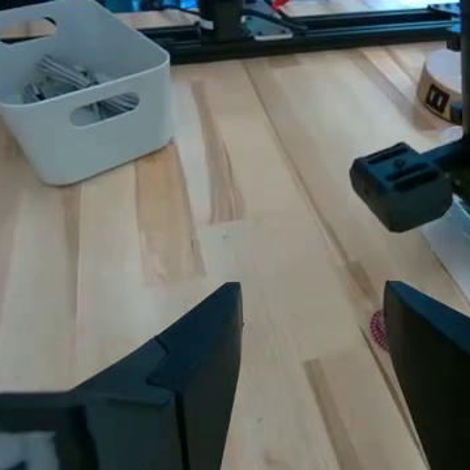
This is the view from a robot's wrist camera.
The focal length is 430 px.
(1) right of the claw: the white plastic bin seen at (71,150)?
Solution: no
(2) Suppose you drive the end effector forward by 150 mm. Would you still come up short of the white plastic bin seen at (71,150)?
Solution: yes
